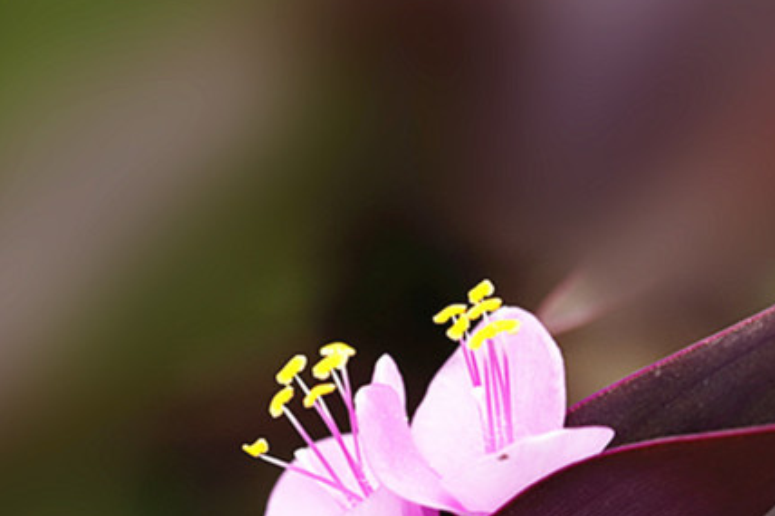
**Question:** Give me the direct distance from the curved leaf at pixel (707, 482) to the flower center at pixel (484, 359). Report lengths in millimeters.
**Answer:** 28 mm.

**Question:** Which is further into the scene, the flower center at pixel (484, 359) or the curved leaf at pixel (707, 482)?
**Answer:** The flower center.

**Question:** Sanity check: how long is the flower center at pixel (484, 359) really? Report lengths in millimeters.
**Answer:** 11 mm.

